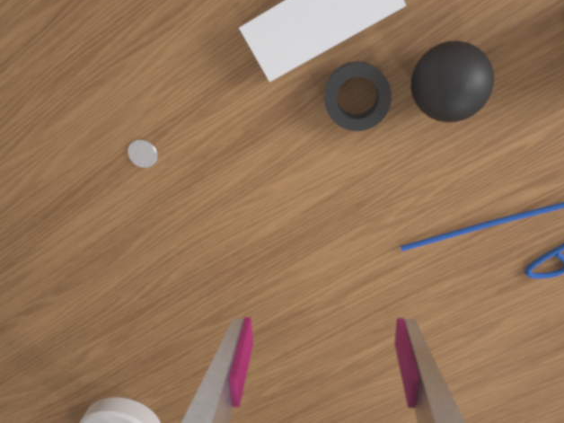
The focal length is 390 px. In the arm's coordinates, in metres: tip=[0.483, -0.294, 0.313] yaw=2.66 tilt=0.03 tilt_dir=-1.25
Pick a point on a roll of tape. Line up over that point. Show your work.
Roll of tape: at (365, 117)
Going straight down, the gripper lands at: (330, 135)
Error right in the image ≈ 0.027 m
Error up in the image ≈ 0.020 m
Image right, in the arm's axes = (cos(yaw), sin(yaw)) = (cos(2.66), sin(2.66)) = (-0.886, 0.463)
Image up, in the arm's axes = (-sin(yaw), cos(yaw)) = (-0.463, -0.886)
Move = error right · image right + error up · image up = 0.027 · (-0.886, 0.463) + 0.020 · (-0.463, -0.886) = (-0.033, -0.005) m
New position = tip + move = (0.483, -0.294) + (-0.033, -0.005) = (0.450, -0.299) m
Distance to move = √((-0.033)² + (-0.005)²) = 0.033 m
Lined up to begin with (within 0.02 m)? 0.033 ≥ 0.02, so no
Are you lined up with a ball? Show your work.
Ball: at (452, 81)
Going straight down, the gripper lands at: (330, 135)
Error right in the image ≈ 0.079 m
Error up in the image ≈ 0.052 m
Image right, in the arm's axes = (cos(yaw), sin(yaw)) = (cos(2.66), sin(2.66)) = (-0.886, 0.463)
Image up, in the arm's axes = (-sin(yaw), cos(yaw)) = (-0.463, -0.886)
Move = error right · image right + error up · image up = 0.079 · (-0.886, 0.463) + 0.052 · (-0.463, -0.886) = (-0.094, -0.009) m
New position = tip + move = (0.483, -0.294) + (-0.094, -0.009) = (0.389, -0.303) m
Distance to move = √((-0.094)² + (-0.009)²) = 0.094 m
Lined up (within 0.02 m)? 0.094 ≥ 0.02, so no
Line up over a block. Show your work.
Block: at (324, 13)
Going straight down, the gripper lands at: (330, 135)
Error right in the image ≈ -0.005 m
Error up in the image ≈ 0.093 m
Image right, in the arm's axes = (cos(yaw), sin(yaw)) = (cos(2.66), sin(2.66)) = (-0.886, 0.463)
Image up, in the arm's axes = (-sin(yaw), cos(yaw)) = (-0.463, -0.886)
Move = error right · image right + error up · image up = -0.005 · (-0.886, 0.463) + 0.093 · (-0.463, -0.886) = (-0.039, -0.085) m
New position = tip + move = (0.483, -0.294) + (-0.039, -0.085) = (0.444, -0.379) m
Distance to move = √((-0.039)² + (-0.085)²) = 0.094 m
Lined up to begin with (within 0.02 m)? 0.094 ≥ 0.02, so no
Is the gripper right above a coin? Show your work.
Coin: at (143, 154)
Going straight down, the gripper lands at: (330, 135)
Error right in the image ≈ -0.160 m
Error up in the image ≈ -0.016 m
Image right, in the arm's axes = (cos(yaw), sin(yaw)) = (cos(2.66), sin(2.66)) = (-0.886, 0.463)
Image up, in the arm's axes = (-sin(yaw), cos(yaw)) = (-0.463, -0.886)
Move = error right · image right + error up · image up = -0.160 · (-0.886, 0.463) + (-0.016) · (-0.463, -0.886) = (0.149, -0.060) m
New position = tip + move = (0.483, -0.294) + (0.149, -0.060) = (0.632, -0.354) m
Distance to move = √(0.149² + (-0.060)²) = 0.161 m
Lined up (within 0.02 m)? 0.161 ≥ 0.02, so no
